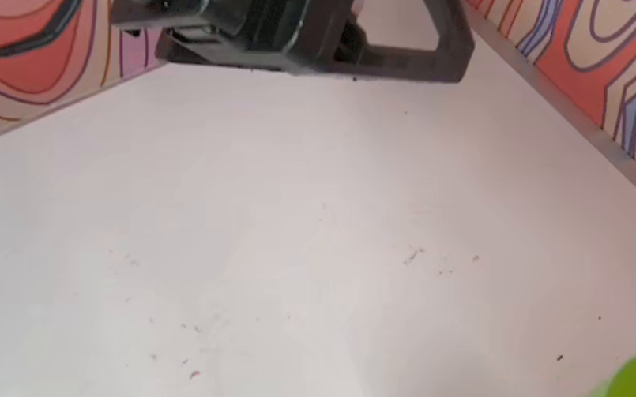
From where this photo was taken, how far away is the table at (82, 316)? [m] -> 0.404 m
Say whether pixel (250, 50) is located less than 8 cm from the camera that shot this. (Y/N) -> N
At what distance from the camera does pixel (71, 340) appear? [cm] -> 39.2 cm
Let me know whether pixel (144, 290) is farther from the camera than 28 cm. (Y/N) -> Y
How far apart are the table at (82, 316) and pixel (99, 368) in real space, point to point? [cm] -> 4.7 cm
